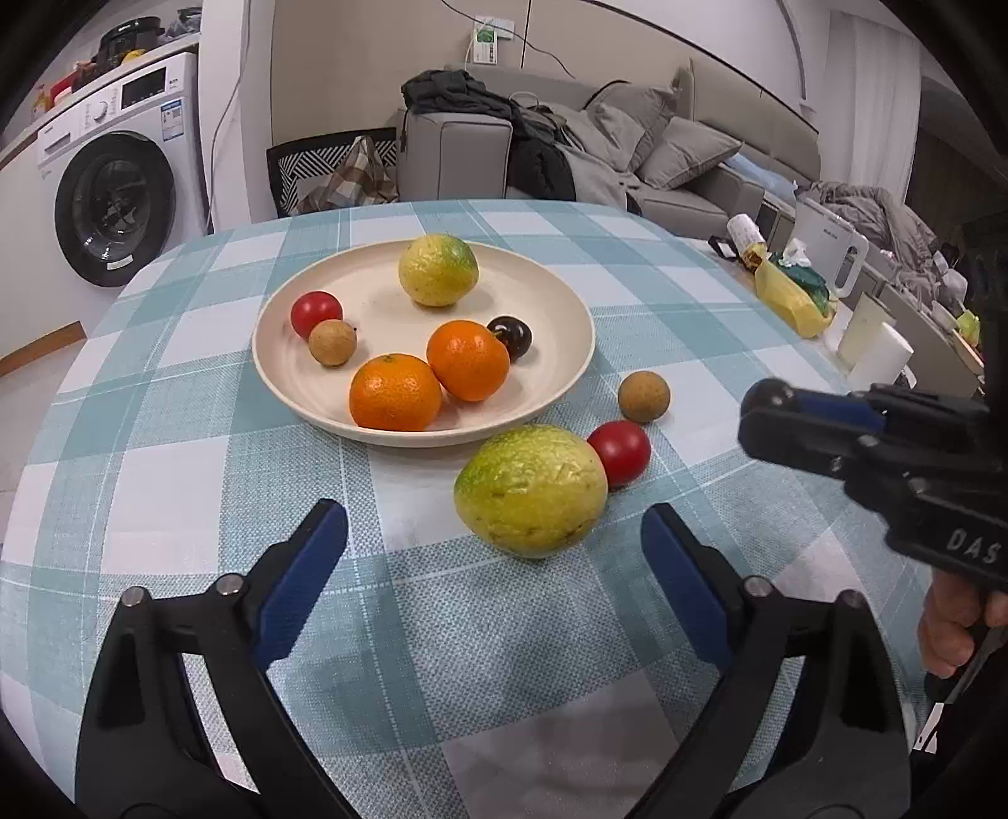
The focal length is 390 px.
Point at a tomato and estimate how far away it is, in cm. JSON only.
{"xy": [619, 452], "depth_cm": 15.4}
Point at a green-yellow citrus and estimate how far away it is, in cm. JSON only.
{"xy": [531, 490], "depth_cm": 11.4}
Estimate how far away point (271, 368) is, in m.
0.18
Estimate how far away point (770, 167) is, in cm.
186.0
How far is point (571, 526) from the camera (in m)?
0.12
